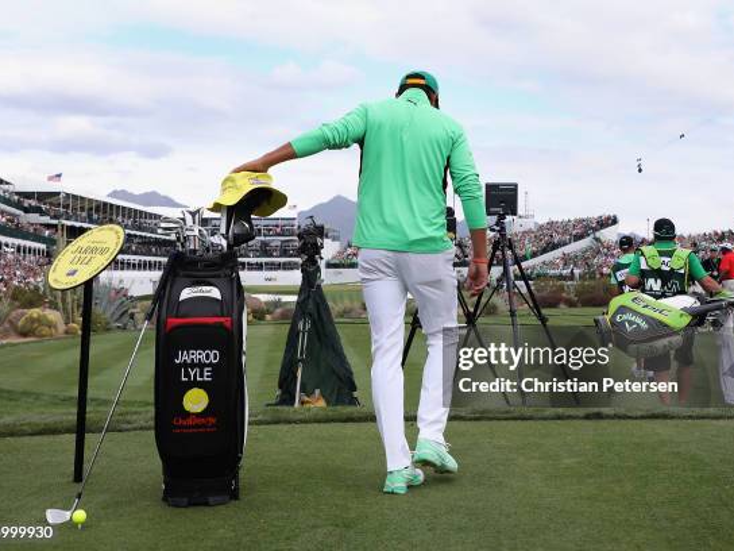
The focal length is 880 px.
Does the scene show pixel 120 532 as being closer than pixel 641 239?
Yes

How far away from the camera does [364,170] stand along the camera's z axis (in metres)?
4.43

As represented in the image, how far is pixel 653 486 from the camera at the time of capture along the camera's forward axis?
13.0 feet

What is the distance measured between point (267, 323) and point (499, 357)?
1473 cm

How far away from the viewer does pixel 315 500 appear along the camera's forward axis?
12.3 feet

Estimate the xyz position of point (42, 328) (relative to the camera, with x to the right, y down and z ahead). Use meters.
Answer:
(-7.16, 1.18, 19.45)

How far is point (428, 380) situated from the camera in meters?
4.47

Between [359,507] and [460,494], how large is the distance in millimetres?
503

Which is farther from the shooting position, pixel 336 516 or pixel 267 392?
pixel 267 392

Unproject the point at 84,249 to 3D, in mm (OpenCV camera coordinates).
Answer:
(-1438, -134, 4483)

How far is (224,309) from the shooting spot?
397 cm

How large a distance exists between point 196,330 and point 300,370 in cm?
424

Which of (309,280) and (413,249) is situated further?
(309,280)

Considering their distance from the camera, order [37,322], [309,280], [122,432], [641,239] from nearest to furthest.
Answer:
[122,432], [309,280], [37,322], [641,239]

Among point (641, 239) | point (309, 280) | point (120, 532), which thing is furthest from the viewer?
point (641, 239)

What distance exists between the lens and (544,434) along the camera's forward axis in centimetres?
535

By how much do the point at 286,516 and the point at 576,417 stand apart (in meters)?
3.07

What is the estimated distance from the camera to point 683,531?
10.8ft

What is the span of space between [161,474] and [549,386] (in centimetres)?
365

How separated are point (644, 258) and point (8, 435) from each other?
5637mm

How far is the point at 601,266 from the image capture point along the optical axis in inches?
2066

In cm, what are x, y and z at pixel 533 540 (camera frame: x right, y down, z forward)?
(60, 95, 316)

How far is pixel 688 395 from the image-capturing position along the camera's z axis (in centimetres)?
801
